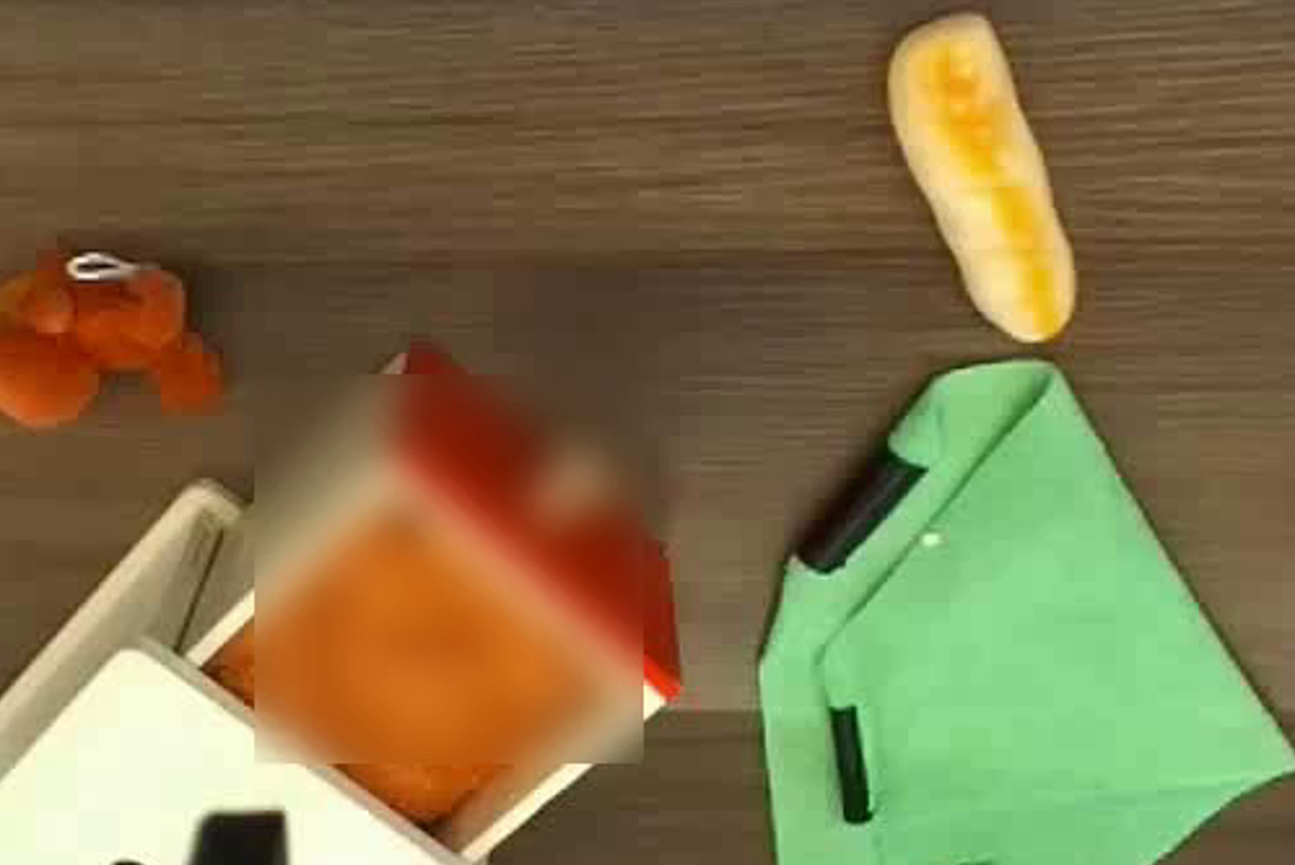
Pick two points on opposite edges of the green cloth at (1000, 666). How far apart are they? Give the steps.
Actual span ≈ 16.5 cm
Edge pixels: (774, 807), (1169, 562)
Apparent span = √((1169 − 774)² + (807 − 562)²) = 465 px
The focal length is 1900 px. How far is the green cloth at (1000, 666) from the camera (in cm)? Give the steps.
Distance = focal length × actual span ÷ apparent span = 1900 × 16.5 ÷ 465 = 67.4 cm
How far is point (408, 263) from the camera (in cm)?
60.9
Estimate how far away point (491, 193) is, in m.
0.592
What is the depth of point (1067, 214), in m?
0.571
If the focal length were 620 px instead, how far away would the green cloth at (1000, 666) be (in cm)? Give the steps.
Distance = focal length × actual span ÷ apparent span = 620 × 16.5 ÷ 465 = 22.0 cm
